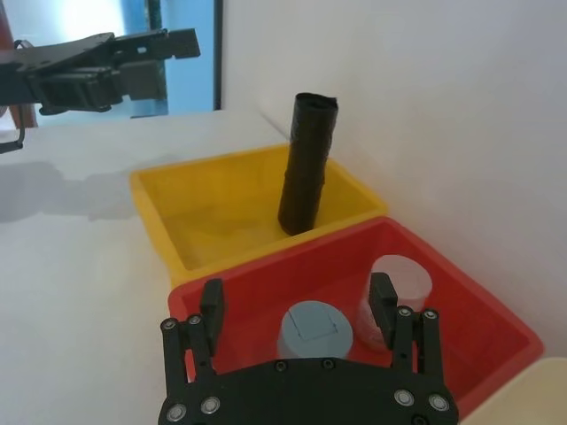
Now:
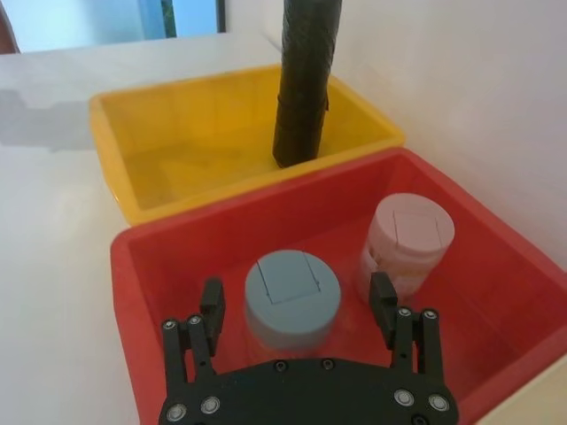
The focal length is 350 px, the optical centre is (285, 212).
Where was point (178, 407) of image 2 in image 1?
on the gripper
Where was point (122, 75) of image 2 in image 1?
[140, 149]
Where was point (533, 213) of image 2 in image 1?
[490, 268]
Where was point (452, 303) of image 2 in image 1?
hidden
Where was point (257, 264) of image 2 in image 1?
[288, 312]
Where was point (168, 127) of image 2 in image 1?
[189, 198]
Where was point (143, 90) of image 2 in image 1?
[173, 168]
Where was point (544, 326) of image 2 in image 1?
[504, 357]
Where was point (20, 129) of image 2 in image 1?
[56, 198]
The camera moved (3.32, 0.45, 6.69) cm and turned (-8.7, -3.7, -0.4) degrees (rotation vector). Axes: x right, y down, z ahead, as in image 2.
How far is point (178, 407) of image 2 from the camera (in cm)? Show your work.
Match in image 1: it moves with the camera, so can't triangulate
Depth ≈ 10.1 cm
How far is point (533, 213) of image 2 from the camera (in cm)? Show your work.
Match in image 1: (490, 268)
Lens distortion: small
Corrected for the turn = (490, 268) rotated by (8.7, 3.7, 0.4) degrees = (518, 217)
Shift in x = 518 − 533 = -15 px
Pixels from centre = 518 − 285 = 233 px
Depth = (focal length × move right − pixels from centre × move ahead) / shift = (350 × 3.32 − 233 × 6.69) / (-15) = (1162 − 1558.77) / (-15) = -396.77 / (-15) = 26.5 cm
